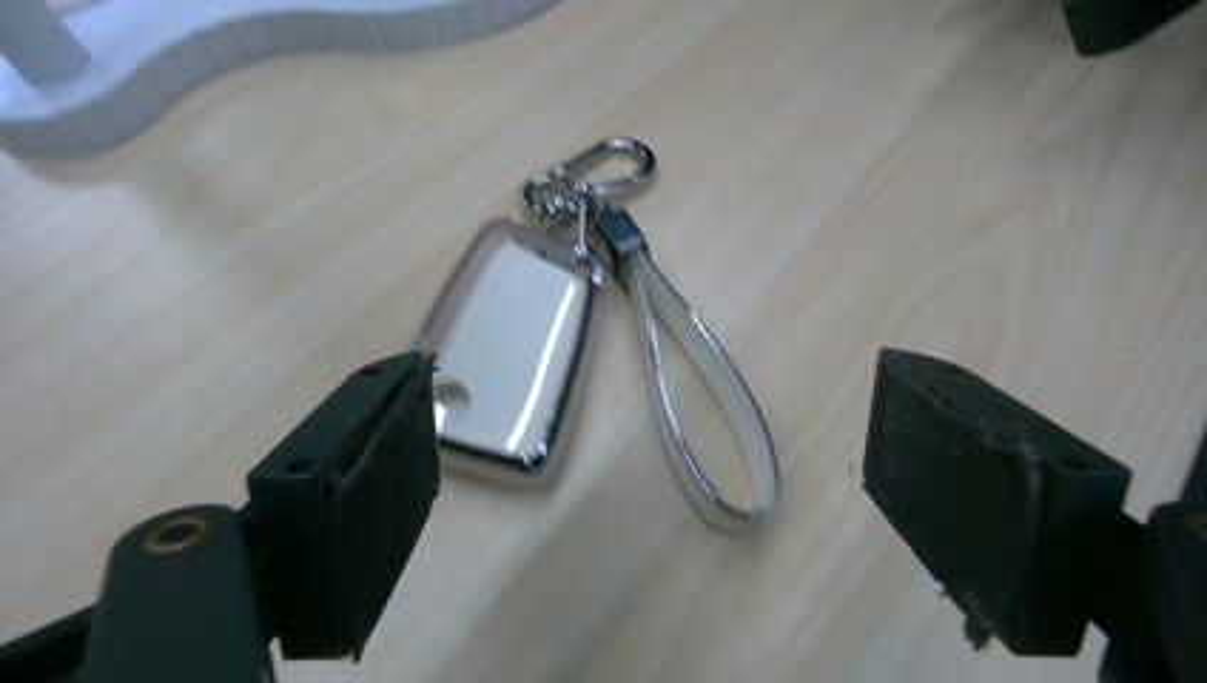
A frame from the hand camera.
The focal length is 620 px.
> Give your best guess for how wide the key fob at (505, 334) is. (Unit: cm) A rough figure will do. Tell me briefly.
Something like 4 cm.
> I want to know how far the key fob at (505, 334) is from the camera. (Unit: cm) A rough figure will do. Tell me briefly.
Approximately 15 cm.
